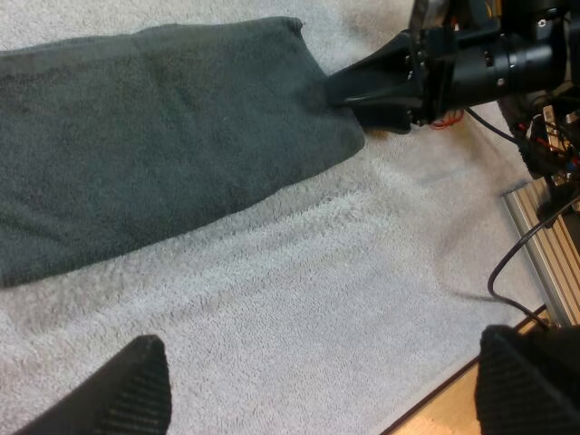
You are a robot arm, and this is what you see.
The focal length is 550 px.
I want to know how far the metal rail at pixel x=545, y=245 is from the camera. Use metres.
about 0.597 metres
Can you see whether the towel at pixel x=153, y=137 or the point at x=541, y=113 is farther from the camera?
the point at x=541, y=113
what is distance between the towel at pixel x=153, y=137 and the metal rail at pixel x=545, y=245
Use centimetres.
about 43.1 centimetres
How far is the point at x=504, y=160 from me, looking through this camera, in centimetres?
about 63.6 centimetres
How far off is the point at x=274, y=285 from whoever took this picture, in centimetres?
about 39.5 centimetres
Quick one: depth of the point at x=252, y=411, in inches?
about 14.0 inches
